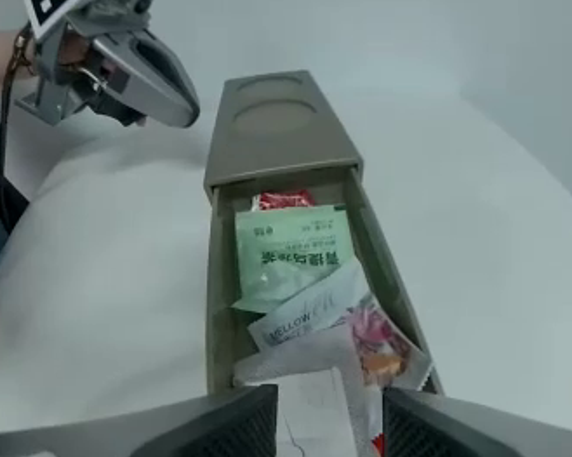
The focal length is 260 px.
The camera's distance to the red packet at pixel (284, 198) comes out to 19.9 cm.
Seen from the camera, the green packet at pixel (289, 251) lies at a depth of 18.7 cm.
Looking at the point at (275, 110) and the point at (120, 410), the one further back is the point at (275, 110).
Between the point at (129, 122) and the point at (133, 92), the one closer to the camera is the point at (133, 92).
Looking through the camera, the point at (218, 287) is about 15.5 cm away.
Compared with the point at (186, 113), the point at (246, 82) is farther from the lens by 11.7 cm.
